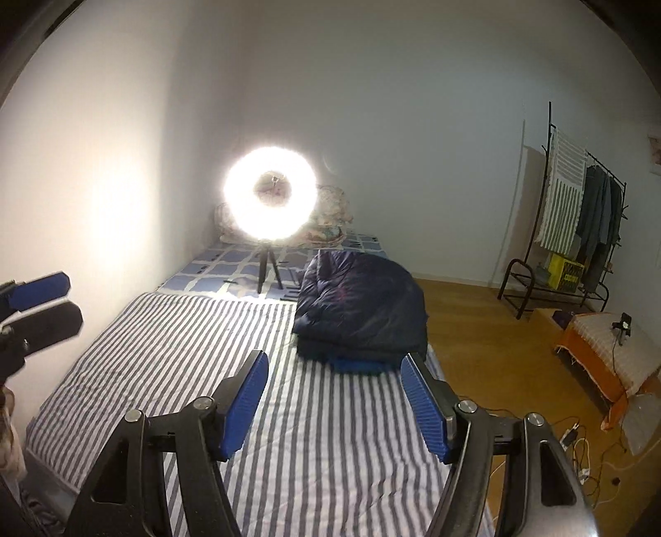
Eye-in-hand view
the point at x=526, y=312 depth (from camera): 1613mm
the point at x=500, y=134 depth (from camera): 1533mm
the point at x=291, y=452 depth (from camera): 368mm
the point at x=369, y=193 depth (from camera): 1750mm
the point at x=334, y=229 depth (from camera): 1389mm
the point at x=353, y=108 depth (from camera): 1505mm
